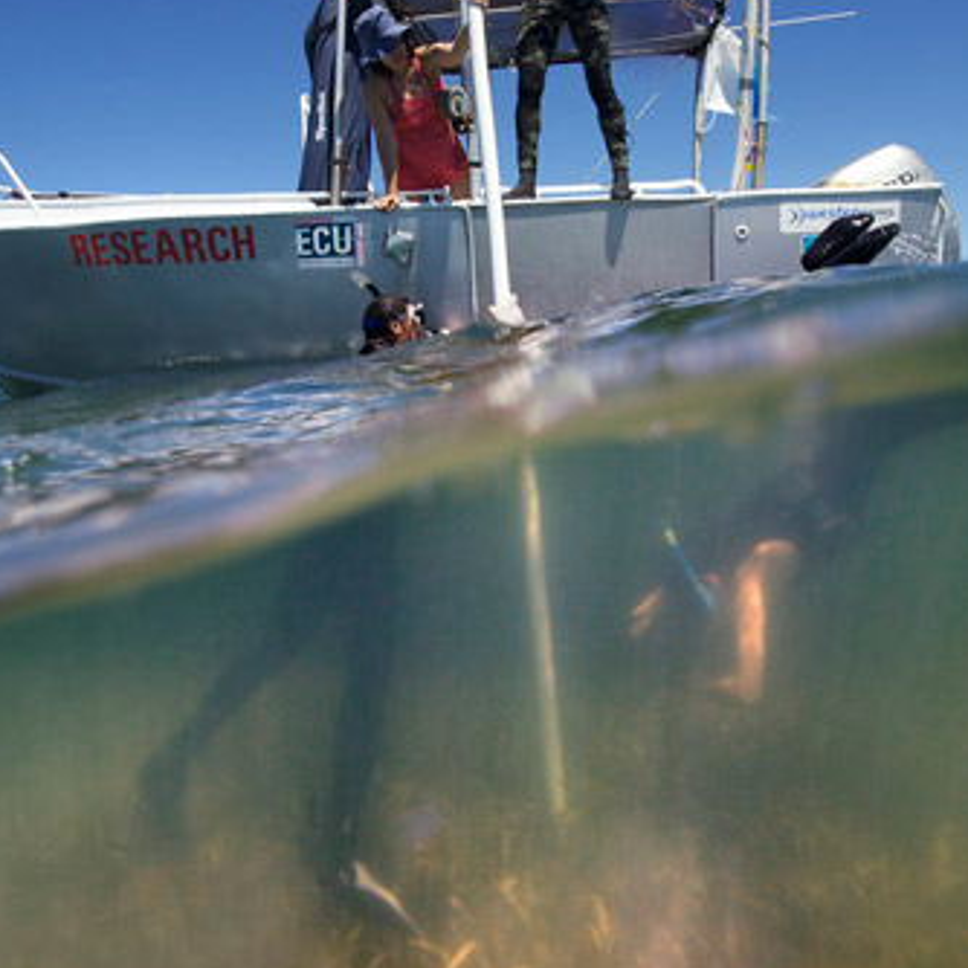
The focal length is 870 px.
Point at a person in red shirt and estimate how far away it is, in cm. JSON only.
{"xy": [412, 105], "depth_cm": 426.2}
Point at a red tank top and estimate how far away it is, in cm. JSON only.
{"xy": [424, 134], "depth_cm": 428.1}
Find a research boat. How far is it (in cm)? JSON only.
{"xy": [433, 244], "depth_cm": 368.2}
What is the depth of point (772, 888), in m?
1.331
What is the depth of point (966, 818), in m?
1.377
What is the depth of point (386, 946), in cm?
131.0
